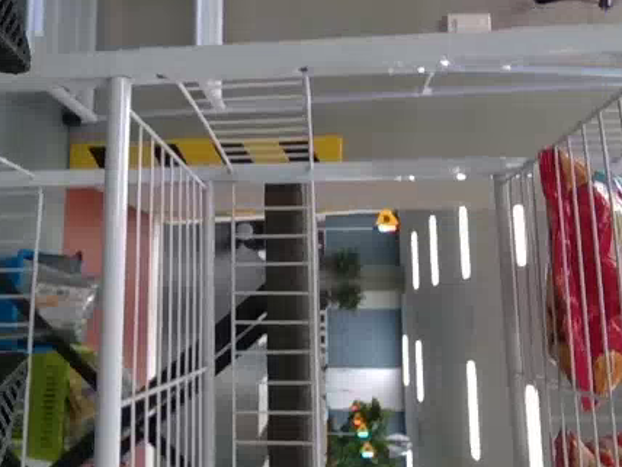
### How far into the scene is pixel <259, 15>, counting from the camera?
5.4 ft

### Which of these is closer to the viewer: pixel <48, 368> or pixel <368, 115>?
Pixel <48, 368>

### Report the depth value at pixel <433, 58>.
1.0 ft

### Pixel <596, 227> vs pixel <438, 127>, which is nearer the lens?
Pixel <596, 227>

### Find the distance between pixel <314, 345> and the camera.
1.7 ft

